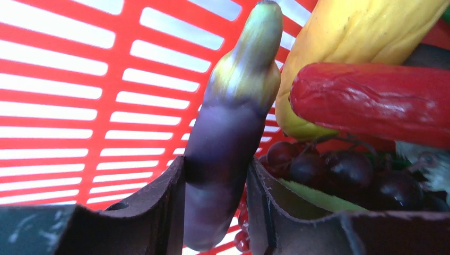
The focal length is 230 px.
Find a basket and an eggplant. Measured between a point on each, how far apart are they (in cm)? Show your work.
Basket: at (108, 61), depth: about 10.3 cm
Eggplant: at (242, 87), depth: about 9.5 cm
Offset in the image plane: about 6.1 cm
Depth offset = 10.3 - 9.5 = 0.8 cm
Total distance = sqrt(offset in the image plane^2 + depth offset^2) = sqrt(6.1^2 + 0.8^2) = 6.2 cm
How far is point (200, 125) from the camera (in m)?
0.118
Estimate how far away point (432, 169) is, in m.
0.098
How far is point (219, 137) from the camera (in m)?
0.113
